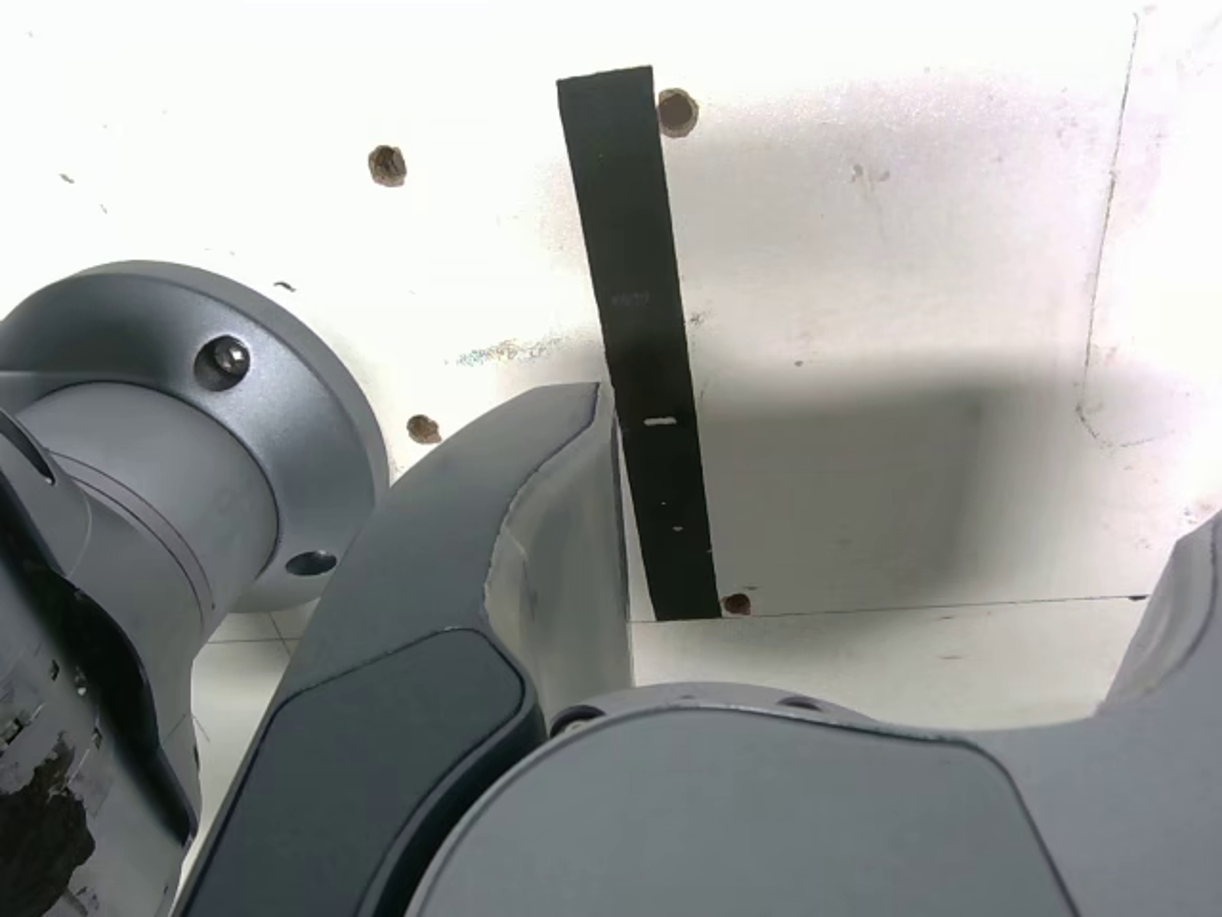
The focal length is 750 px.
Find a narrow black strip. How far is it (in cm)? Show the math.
Position in the image: (644, 344)
Endpoints: (606, 351), (685, 341)
Span in pixels = sqrt((685 - 606)^2 + (351 - 341)^2) = 80 px
True span ≈ 1.9 cm
Depth = focal length * true span / span in pixels = 750 * 1.9 / 80 = 17.8 cm
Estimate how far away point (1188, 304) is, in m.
0.165
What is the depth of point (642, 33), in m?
0.147
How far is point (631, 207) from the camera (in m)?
0.165
